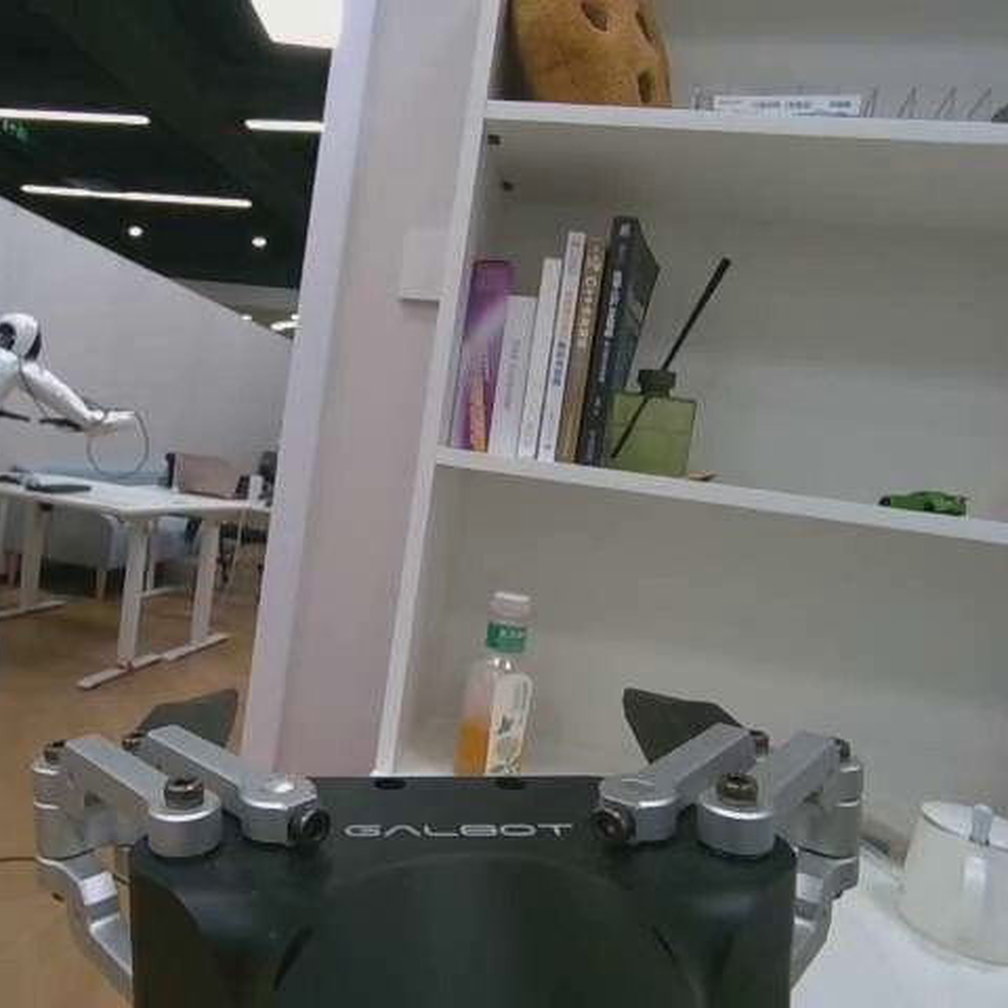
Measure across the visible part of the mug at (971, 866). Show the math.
Actual size ≈ 11.5 cm
Endpoints: (960, 953), (980, 806)
Apparent size = sqrt((980 - 960)^2 + (953 - 806)^2) = 148 px
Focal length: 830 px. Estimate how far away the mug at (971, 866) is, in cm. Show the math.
Distance from the camera = focal length * actual size / apparent size = 830 * 11.5 / 148 = 64.5 cm
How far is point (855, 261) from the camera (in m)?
0.95
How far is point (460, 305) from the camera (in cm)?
84.6
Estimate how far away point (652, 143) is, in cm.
81.5
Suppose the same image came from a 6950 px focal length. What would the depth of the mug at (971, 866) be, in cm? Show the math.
Distance from the camera = focal length * actual size / apparent size = 6950 * 11.5 / 148 = 540.0 cm
